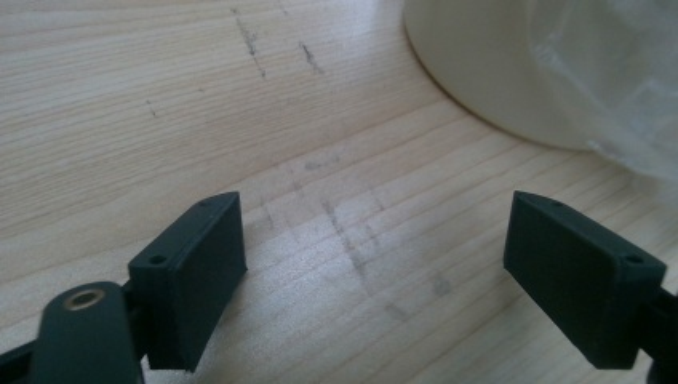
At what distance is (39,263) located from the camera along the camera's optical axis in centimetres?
9.9

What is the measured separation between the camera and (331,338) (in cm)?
9.9

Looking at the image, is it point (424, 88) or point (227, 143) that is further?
point (424, 88)

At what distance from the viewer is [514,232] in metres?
0.092

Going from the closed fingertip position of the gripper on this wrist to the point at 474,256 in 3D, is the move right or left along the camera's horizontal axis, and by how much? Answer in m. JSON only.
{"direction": "right", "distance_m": 0.035}

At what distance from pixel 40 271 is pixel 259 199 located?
0.065 meters

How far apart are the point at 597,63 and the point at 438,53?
0.178 ft

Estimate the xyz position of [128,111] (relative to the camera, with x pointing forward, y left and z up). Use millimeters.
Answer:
(124, 75, 29)

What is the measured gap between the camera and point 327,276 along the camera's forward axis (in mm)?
107

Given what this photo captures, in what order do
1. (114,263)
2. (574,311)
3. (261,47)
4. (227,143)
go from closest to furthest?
1. (574,311)
2. (114,263)
3. (227,143)
4. (261,47)

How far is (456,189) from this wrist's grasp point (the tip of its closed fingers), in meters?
0.036

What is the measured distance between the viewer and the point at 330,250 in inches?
4.36

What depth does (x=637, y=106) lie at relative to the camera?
10.0 cm

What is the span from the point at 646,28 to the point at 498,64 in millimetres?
37

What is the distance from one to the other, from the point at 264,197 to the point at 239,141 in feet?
0.079

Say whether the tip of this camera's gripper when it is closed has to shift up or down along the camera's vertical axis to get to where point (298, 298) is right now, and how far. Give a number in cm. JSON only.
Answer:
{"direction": "down", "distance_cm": 2.5}

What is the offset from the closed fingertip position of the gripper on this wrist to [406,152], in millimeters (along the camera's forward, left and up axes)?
(17, -15, 21)

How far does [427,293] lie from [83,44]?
0.158 meters

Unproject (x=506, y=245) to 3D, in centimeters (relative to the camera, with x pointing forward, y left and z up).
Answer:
(11.2, -5.5, -1.8)

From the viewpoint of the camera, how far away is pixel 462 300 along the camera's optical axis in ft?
0.355

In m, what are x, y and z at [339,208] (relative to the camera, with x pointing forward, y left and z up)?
(0.117, -0.001, -0.006)

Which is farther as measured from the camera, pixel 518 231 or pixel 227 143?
pixel 227 143

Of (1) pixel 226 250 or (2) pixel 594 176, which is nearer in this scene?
(1) pixel 226 250

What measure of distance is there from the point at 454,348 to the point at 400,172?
6.0cm

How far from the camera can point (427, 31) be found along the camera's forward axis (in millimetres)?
135

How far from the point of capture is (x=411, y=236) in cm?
11.6

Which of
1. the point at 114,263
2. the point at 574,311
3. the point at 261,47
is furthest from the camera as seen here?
the point at 261,47
